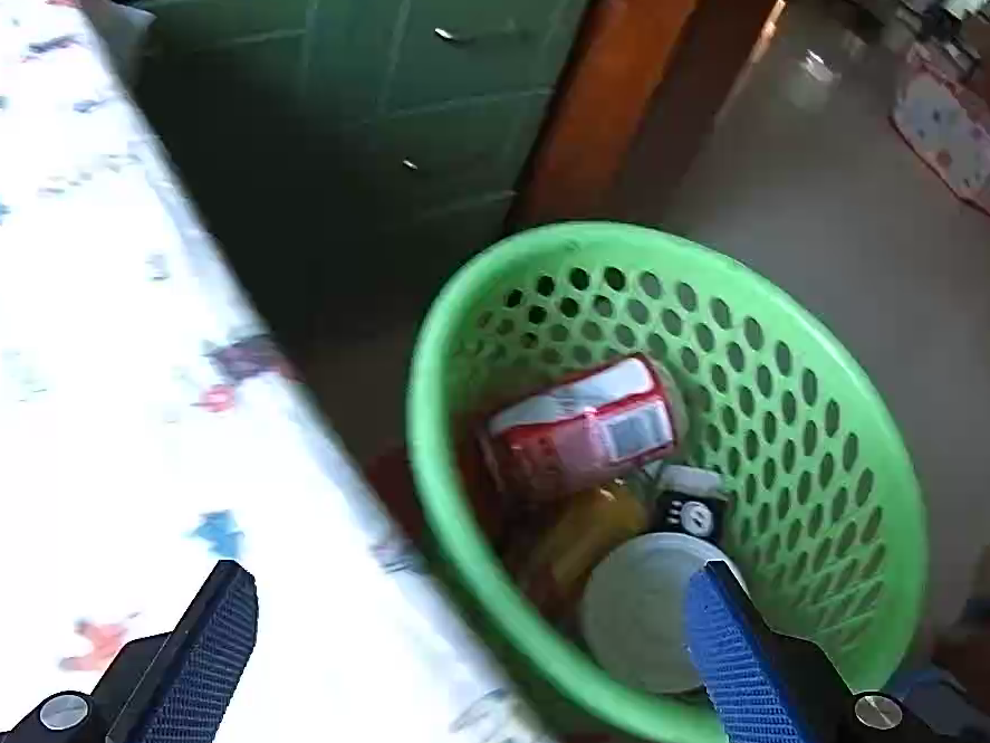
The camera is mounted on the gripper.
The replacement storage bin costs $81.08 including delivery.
**need width of the red Coke can located at <579, 430>
Reply in plain English.**
About 6 cm across.

**From end to end, how long is the red Coke can located at <579, 430>? Reply in plain English.**
My estimate is 11 cm.

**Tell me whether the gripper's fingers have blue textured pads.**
Yes, the gripper's fingers have blue textured pads.

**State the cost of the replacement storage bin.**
$81.08

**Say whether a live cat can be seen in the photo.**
No, there is no cat in view.

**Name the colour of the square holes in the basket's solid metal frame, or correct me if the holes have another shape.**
The holes are rounded, not square.

